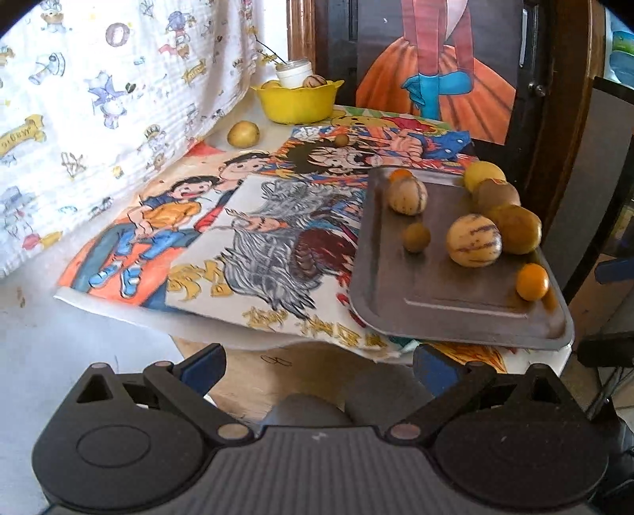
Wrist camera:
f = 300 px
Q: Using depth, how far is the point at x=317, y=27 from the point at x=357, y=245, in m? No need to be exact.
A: Around 0.92 meters, point to point.
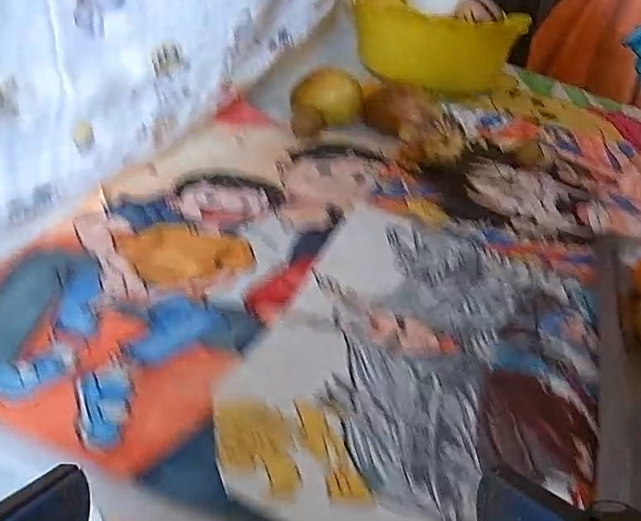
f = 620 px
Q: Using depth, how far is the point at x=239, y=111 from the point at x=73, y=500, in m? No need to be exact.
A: Around 0.44 meters, point to point.
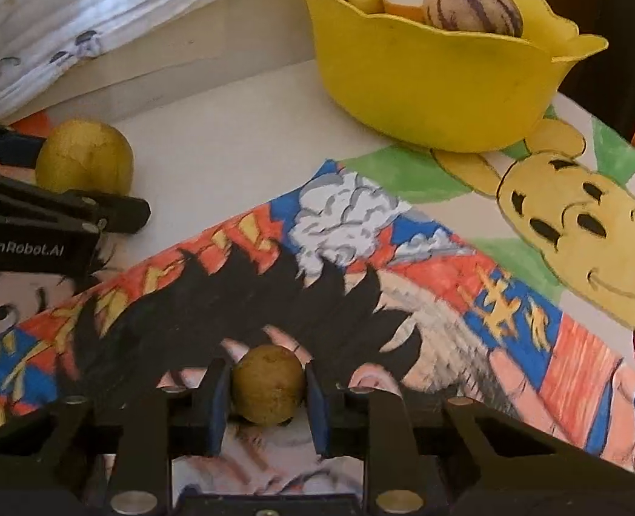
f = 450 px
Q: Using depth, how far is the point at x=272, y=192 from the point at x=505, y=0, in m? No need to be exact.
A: Around 0.16 meters, point to point.
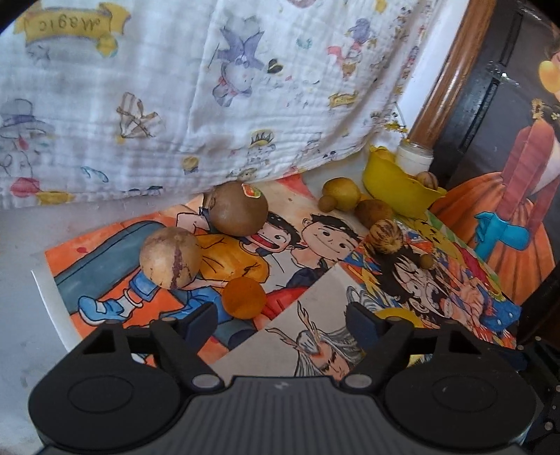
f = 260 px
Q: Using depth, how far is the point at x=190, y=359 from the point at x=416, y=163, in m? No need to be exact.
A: Around 0.54 meters, point to point.
